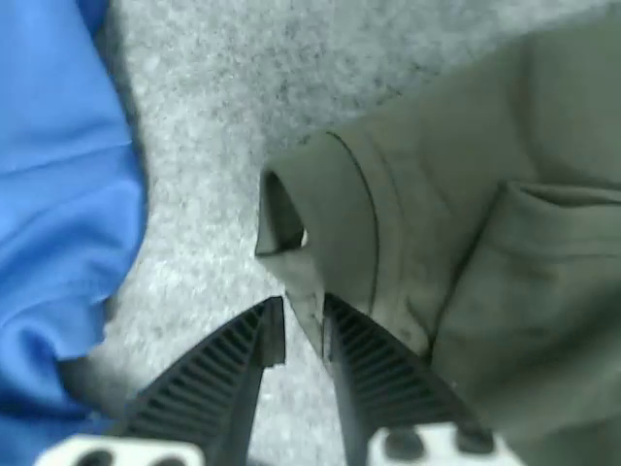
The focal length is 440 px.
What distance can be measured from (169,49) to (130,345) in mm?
107

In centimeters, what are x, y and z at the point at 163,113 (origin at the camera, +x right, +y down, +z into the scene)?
(-4.8, -4.0, 14.4)

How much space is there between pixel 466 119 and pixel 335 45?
46mm

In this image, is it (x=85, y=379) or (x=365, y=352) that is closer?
(x=365, y=352)

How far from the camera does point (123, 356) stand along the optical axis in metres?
0.169

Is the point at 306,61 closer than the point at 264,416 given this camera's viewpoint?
Yes

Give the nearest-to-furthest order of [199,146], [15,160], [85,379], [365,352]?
1. [365,352]
2. [15,160]
3. [199,146]
4. [85,379]

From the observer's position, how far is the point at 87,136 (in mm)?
133

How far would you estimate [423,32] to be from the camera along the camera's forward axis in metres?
0.135

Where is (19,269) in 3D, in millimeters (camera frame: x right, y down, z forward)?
(-93, 11, 142)

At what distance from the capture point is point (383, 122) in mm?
131

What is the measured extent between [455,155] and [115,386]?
0.151 meters

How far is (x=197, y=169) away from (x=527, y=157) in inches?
4.14

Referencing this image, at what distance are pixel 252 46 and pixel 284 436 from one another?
0.476ft

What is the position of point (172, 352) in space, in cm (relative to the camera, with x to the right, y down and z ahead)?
(-5.2, 4.5, 16.8)

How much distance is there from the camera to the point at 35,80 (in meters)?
0.120

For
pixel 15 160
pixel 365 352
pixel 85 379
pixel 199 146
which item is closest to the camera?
pixel 365 352

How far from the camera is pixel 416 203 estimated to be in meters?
0.135

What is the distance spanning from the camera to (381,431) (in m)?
0.080

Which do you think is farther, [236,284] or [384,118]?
[236,284]

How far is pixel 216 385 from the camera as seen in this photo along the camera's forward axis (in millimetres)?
94

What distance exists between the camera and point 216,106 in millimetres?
143

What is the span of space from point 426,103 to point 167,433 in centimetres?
11.2
